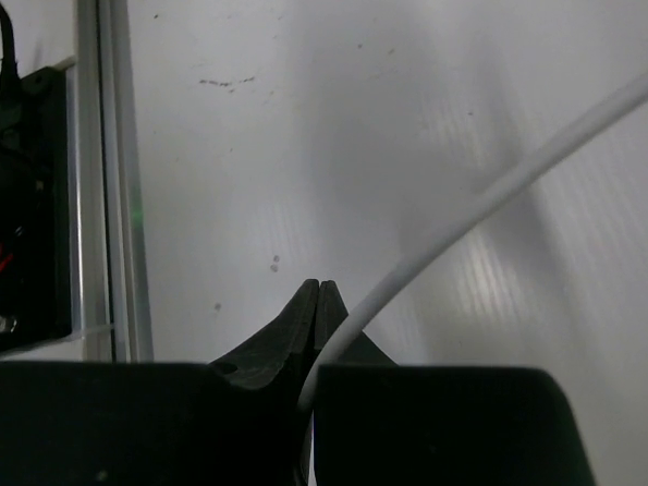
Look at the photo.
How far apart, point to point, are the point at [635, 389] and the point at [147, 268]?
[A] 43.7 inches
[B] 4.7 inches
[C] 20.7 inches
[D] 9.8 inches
D
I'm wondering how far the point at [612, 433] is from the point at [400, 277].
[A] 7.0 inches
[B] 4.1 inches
B
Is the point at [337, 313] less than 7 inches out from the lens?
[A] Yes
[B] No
A
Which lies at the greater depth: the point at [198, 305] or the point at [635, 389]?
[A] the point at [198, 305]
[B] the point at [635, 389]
A
